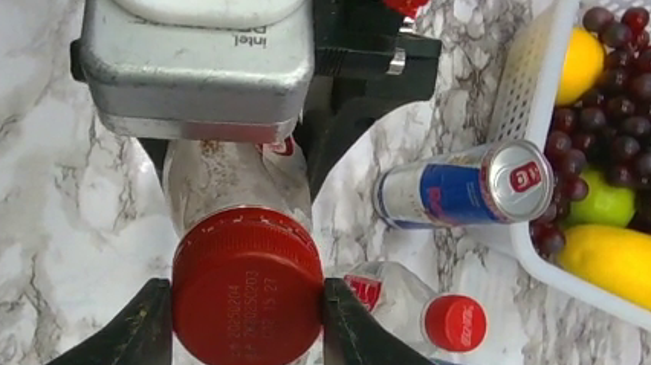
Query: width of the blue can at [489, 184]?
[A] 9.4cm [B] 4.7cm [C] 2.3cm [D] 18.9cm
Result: B
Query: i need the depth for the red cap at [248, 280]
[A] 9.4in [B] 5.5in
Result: B
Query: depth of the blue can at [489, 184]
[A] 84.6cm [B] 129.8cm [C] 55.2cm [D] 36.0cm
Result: D
